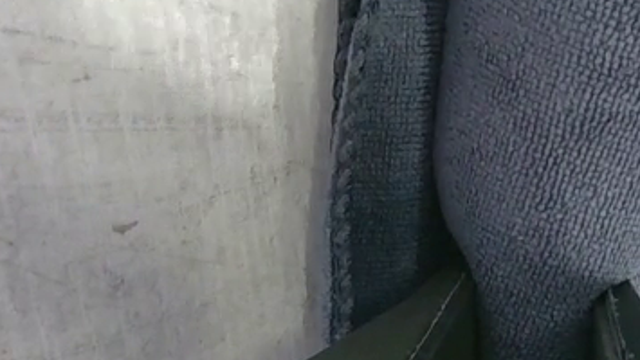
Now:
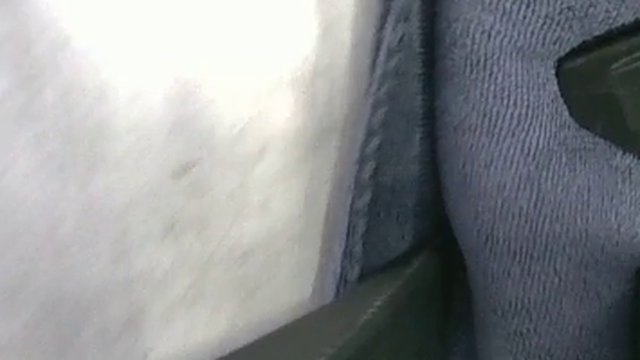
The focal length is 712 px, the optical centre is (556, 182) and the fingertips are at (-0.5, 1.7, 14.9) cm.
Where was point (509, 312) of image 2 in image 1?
[499, 343]
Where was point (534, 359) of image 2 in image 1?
out of view
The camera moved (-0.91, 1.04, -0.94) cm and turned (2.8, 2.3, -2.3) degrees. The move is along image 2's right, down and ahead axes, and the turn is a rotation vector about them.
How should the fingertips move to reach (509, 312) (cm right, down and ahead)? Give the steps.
In image 1: (499, 343)
Lens distortion: small
Corrected for the turn = (499, 343) rotated by (-2.8, -2.3, 2.3) degrees = (462, 378)
Disparity in y = 378 − 312 = 66 px
Pixels from centre = 378 − 182 = 196 px
Depth = (focal length × move down − pixels from centre × move ahead) ÷ disparity = (712 × 1.04 − 196 × (-0.94)) ÷ 66 = (740.48 − (-184.24)) ÷ 66 = 924.72 ÷ 66 = 14.0 cm
Right of the camera = (x − centre x) × depth ÷ focal length = (509 − 556) × 14.0 ÷ 712 = -0.9 cm
Down from the camera = (y − centre y) × depth ÷ focal length = (312 − 182) × 14.0 ÷ 712 = 2.6 cm
Offset = (right, down, depth) − fingertips = (-0.9, 2.6, 14.0) − (-0.5, 1.7, 14.9) = (-0.4, 0.9, -0.9) cm
Would closing now pinch that exact spot? yes
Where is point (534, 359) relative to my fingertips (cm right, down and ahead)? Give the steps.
In image 1: out of view, so can't triangulate
Depth ≈ 14.0 cm
Right of the camera = (x − centre x) × depth ÷ focal length = (534 − 556) × 14.0 ÷ 712 = -0.4 cm
Down from the camera = (y − centre y) × depth ÷ focal length = (359 − 182) × 14.0 ÷ 712 = 3.5 cm
Offset = (right, down, depth) − fingertips = (-0.4, 3.5, 14.0) − (-0.5, 1.7, 14.9) = (0.1, 1.8, -0.9) cm
Would closing now pinch that exact spot? yes
